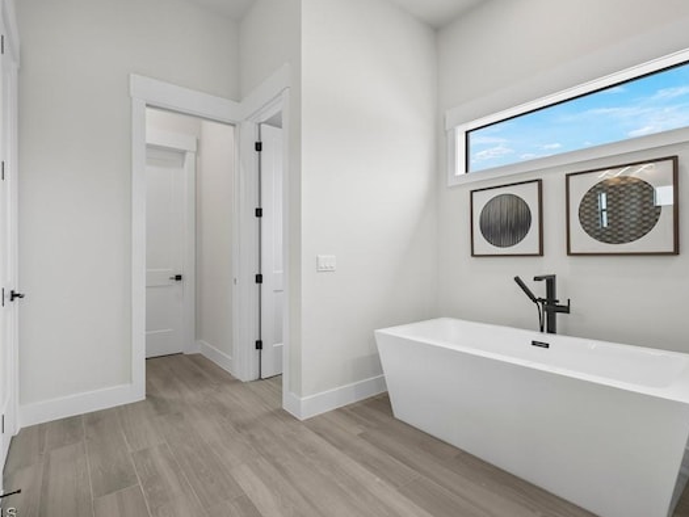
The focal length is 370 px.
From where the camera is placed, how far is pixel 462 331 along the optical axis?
283cm

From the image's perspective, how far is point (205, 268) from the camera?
4.07 meters

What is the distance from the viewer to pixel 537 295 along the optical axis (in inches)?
107

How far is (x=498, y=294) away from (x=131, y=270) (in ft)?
9.31

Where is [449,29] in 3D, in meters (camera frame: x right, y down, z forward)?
(0.96, -2.09, 3.34)

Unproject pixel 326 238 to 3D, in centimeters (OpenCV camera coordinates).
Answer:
(-13, -15, 267)

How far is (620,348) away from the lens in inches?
81.0

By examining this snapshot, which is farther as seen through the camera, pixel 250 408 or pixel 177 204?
pixel 177 204

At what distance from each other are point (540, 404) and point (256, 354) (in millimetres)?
2322

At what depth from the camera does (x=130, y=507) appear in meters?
1.66

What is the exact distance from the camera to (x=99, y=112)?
266cm

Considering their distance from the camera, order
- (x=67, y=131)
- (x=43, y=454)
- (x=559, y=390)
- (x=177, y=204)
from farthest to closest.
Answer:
1. (x=177, y=204)
2. (x=67, y=131)
3. (x=43, y=454)
4. (x=559, y=390)

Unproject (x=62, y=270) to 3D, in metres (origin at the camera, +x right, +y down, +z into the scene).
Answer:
(-1.92, 0.08, 2.54)

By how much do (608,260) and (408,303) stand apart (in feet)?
4.78

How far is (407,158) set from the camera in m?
3.20

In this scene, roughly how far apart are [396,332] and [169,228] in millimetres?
2910

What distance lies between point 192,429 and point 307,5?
9.59ft

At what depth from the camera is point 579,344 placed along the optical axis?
7.28 ft

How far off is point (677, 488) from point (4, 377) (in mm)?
3258

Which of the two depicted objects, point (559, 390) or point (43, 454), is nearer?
point (559, 390)

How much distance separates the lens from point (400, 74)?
314 cm

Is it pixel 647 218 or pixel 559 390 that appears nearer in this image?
pixel 559 390

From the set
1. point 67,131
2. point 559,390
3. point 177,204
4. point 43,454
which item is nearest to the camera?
point 559,390
